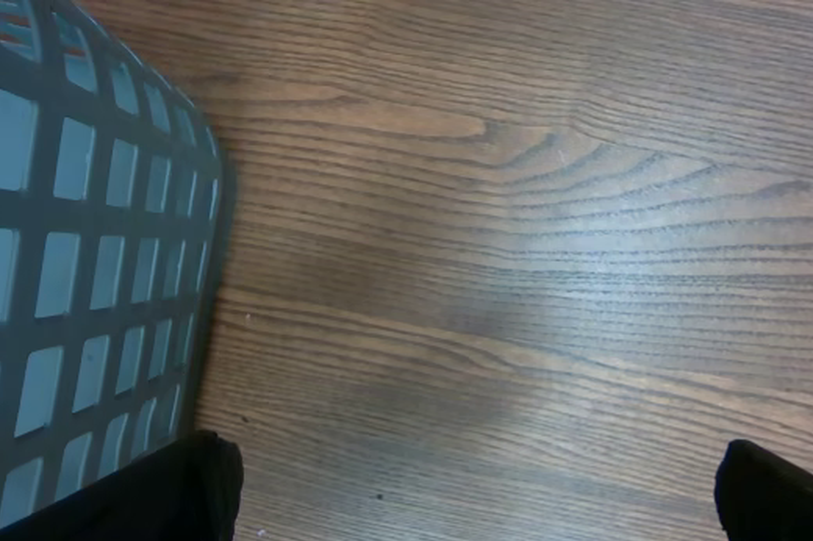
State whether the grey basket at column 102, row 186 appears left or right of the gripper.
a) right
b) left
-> b) left
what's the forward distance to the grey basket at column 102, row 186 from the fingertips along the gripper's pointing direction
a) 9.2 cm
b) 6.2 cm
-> a) 9.2 cm
